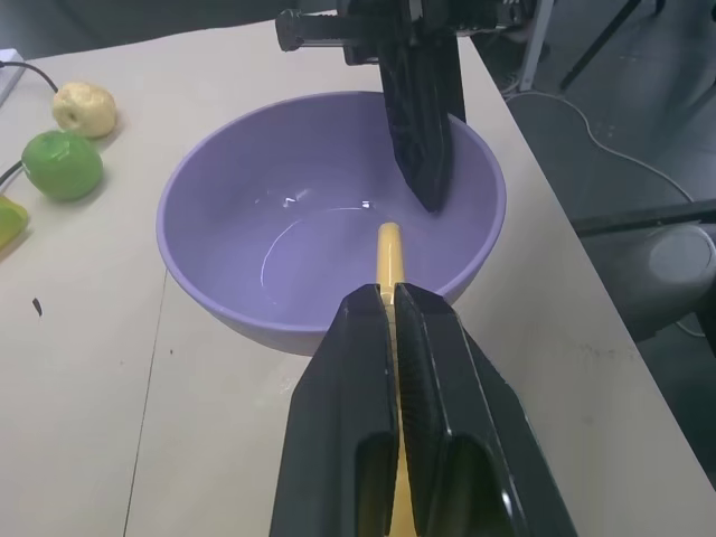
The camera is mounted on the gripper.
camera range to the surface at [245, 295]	18.8cm
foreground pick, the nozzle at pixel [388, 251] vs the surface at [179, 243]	the nozzle at pixel [388, 251]
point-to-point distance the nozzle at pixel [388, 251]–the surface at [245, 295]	8.4cm
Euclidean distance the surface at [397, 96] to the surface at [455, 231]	6.4cm
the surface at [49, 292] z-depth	39.5cm
